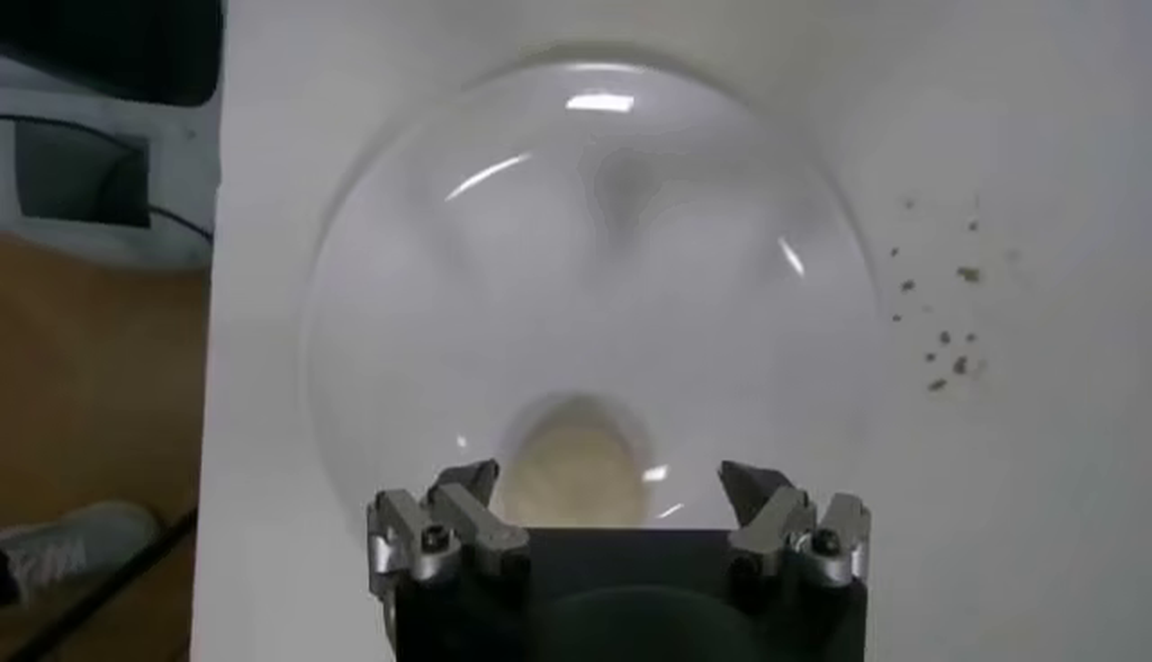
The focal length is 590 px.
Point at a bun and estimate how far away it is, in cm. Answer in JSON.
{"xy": [576, 466], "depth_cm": 34.3}
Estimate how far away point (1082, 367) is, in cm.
36.9
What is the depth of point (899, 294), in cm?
35.8
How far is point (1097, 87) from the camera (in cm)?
36.5
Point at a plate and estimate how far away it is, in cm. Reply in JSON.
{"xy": [362, 272], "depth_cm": 31.2}
